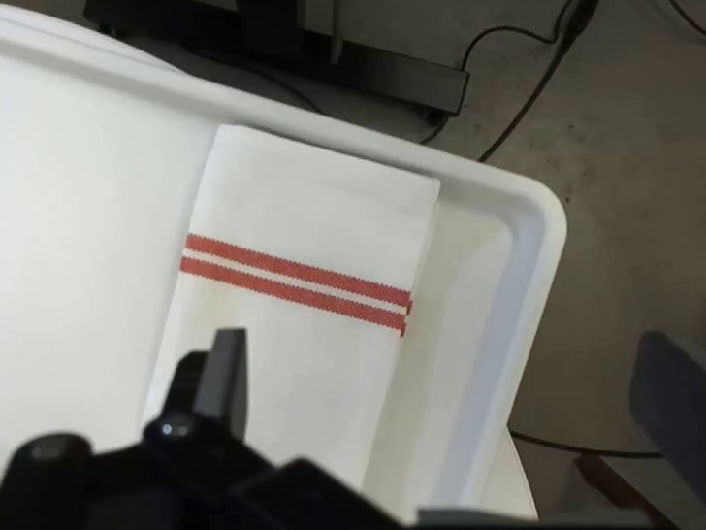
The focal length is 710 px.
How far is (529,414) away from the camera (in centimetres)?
127.6

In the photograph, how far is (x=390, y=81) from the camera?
1.147 metres

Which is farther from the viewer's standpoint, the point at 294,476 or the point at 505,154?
the point at 505,154

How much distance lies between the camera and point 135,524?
0.361 feet

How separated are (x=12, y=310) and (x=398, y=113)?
0.890 m

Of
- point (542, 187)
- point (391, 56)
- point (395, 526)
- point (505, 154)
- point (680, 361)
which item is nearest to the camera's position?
point (395, 526)

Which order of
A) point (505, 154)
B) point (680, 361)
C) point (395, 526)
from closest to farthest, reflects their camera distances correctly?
point (395, 526), point (680, 361), point (505, 154)

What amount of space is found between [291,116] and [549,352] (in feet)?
3.139

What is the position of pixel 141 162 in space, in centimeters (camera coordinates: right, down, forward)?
(-13.4, -6.4, 44.1)

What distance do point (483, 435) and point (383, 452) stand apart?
64mm

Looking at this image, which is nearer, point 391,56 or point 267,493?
point 267,493

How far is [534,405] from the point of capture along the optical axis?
4.185ft

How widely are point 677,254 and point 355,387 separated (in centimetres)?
100.4

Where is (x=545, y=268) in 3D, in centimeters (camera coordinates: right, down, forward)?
(11.2, 0.2, 42.7)

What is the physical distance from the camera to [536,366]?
127.1 centimetres

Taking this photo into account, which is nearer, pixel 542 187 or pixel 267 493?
pixel 267 493

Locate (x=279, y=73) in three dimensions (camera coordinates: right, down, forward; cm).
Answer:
(-12.5, -32.4, 120.3)

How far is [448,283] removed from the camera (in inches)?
17.62

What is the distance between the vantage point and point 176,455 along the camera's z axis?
108 mm

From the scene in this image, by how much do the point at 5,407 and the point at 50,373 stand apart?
3.6cm

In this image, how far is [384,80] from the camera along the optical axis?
1.146 m

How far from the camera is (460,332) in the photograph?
1.464 feet

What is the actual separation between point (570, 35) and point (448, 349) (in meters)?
0.940
